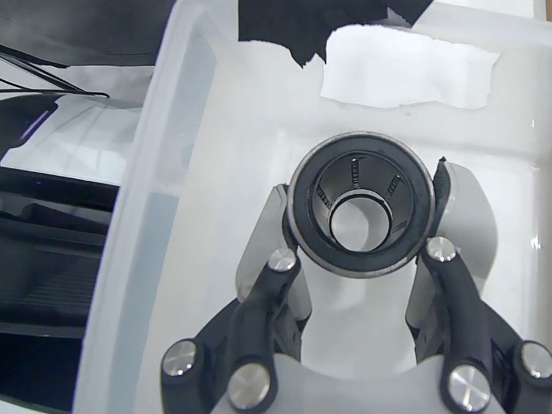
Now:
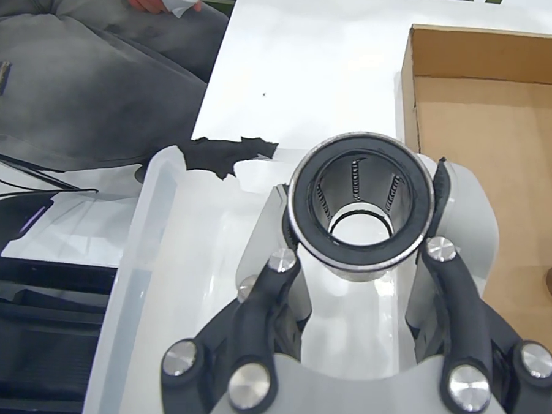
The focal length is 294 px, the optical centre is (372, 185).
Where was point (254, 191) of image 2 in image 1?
[338, 98]
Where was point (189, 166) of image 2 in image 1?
[243, 33]
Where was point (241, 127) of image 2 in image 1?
hidden
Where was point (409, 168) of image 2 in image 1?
moved
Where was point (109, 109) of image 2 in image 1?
out of view
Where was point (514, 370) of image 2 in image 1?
on the gripper
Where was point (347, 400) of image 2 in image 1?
on the gripper
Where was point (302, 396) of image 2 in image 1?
on the gripper
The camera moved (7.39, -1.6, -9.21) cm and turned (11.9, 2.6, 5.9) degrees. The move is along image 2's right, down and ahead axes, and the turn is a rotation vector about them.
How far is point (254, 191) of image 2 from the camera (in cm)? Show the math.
Match in image 1: (338, 98)
Lens distortion: small
With the camera's turn undone = (338, 98) rotated by (-11.9, -2.6, -5.9) degrees = (320, 165)
Parallax in x = 320 - 254 = 66 px
Pixels from centre = 320 - 372 = -52 px
Depth = (focal length * move right - pixels from centre * move ahead) / parallax = (294 * 7.39 - (-52) * (-9.21)) / 66 = (2172.66 - 478.92) / 66 = 1693.74 / 66 = 25.7 cm
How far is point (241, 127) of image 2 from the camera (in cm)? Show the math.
Match in image 1: hidden, so can't triangulate
Estimated depth ~ 32.0 cm
